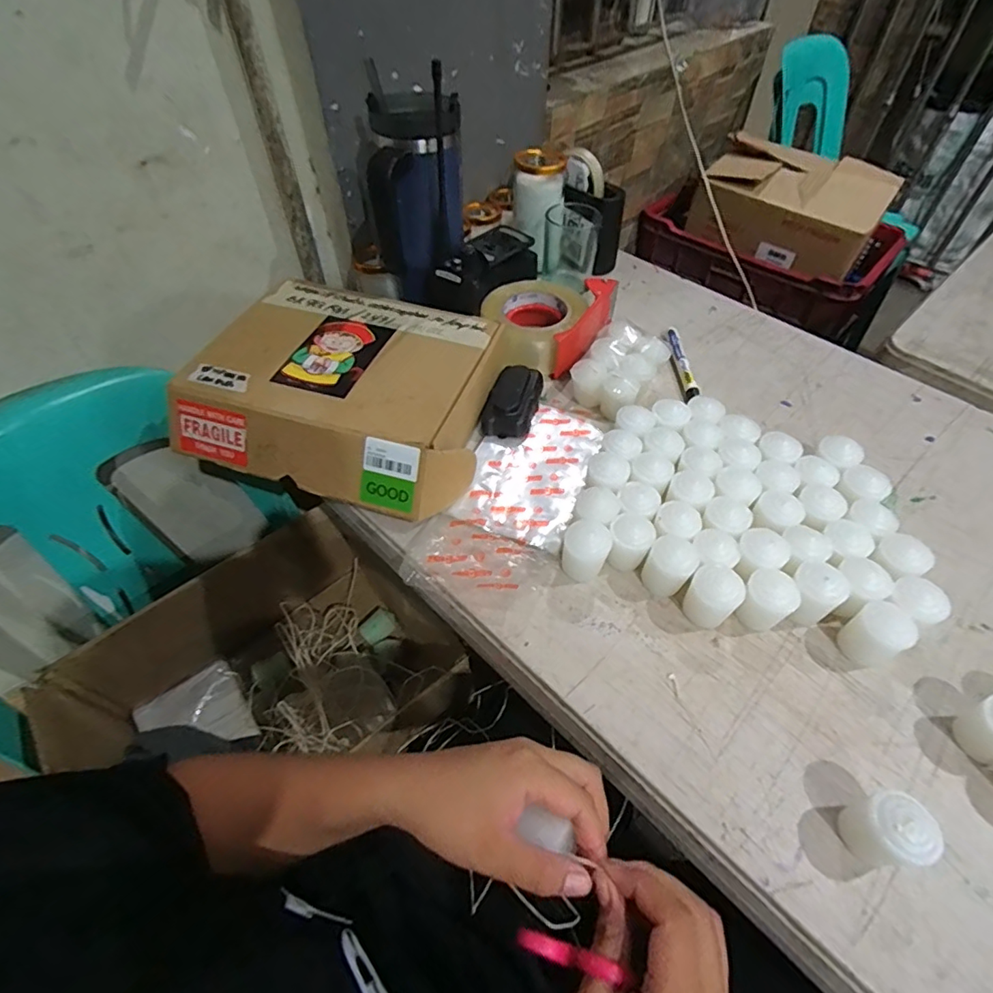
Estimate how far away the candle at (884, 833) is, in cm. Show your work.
Edges: (836, 831), (941, 831)
True size ≈ 6.4 cm
Size in the image = 941 - 836 = 105 px
Focal length ≈ 530 px
Distance from the camera = focal length * true size / size in the image = 530 * 6.4 / 105 = 32.3 cm
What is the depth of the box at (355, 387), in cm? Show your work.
Edges: (169, 383), (475, 456)
True size ≈ 31.8 cm
Size in the image = sqrt((475 - 169)^2 + (456 - 383)^2) = 315 px
Distance from the camera = focal length * true size / size in the image = 530 * 31.8 / 315 = 53.5 cm
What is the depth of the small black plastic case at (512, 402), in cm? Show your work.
Edges: (527, 367), (498, 439)
True size ≈ 8.4 cm
Size in the image = sqrt((527 - 498)^2 + (439 - 367)^2) = 78 px
Distance from the camera = focal length * true size / size in the image = 530 * 8.4 / 78 = 57.1 cm
